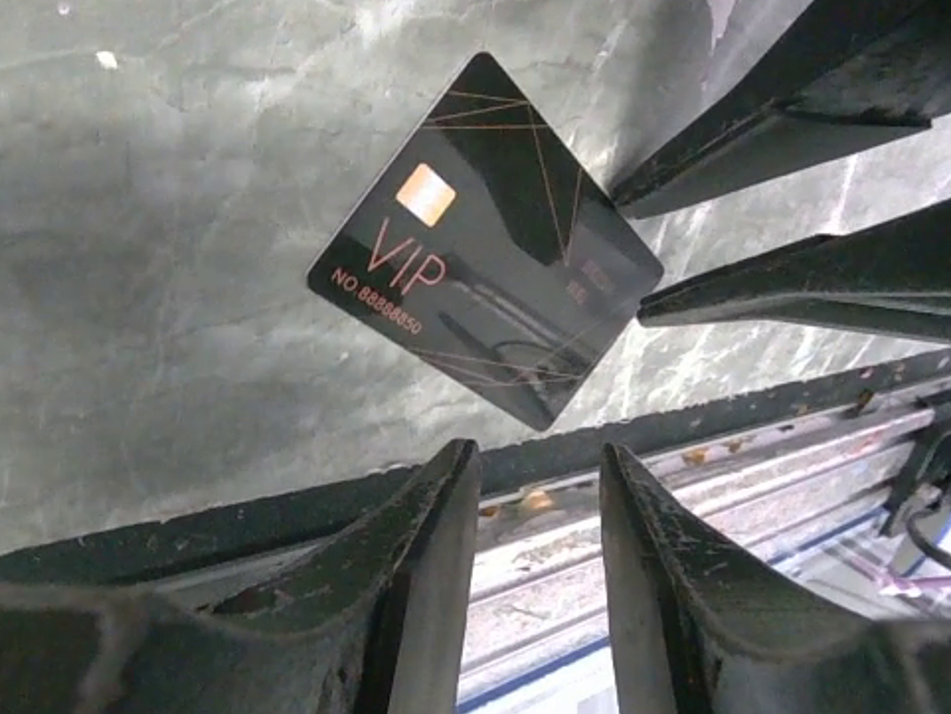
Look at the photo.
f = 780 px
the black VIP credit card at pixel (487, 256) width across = 5.4 cm
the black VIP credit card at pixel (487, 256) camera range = 16.4 cm
